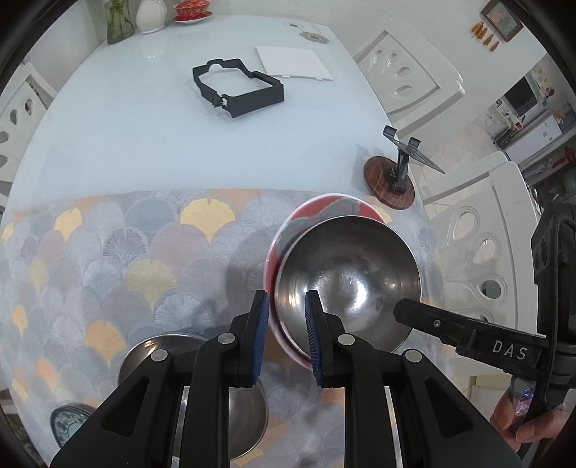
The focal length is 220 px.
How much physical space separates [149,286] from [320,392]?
20.1 cm

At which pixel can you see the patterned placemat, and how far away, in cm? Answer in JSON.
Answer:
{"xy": [143, 259], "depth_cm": 18.5}

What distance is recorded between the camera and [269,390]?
179 millimetres

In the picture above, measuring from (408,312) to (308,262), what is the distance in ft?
0.256

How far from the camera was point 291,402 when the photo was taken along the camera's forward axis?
0.179 metres

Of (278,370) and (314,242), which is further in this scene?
(278,370)

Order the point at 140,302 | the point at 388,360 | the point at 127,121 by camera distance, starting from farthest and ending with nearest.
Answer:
the point at 127,121 → the point at 140,302 → the point at 388,360

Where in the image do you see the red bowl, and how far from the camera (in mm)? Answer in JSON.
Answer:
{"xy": [284, 230], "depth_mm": 147}

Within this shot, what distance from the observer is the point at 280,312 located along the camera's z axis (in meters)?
0.140

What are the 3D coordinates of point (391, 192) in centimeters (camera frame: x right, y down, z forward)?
(14.3, -6.4, 27.3)

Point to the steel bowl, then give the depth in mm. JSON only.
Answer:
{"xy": [347, 281], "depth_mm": 155}

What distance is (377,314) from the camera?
15.1cm

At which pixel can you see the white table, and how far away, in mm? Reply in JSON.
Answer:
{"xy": [126, 136], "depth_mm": 221}

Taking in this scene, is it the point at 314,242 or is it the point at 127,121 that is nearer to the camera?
the point at 314,242

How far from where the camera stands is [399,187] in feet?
0.864

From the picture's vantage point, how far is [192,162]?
233 millimetres

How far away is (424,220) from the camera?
0.925 feet

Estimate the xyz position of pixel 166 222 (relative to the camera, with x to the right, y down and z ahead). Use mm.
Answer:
(-120, -17, 199)

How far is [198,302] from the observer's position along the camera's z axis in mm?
189

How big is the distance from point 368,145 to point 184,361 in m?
0.351

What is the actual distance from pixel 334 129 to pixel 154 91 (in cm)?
29.9
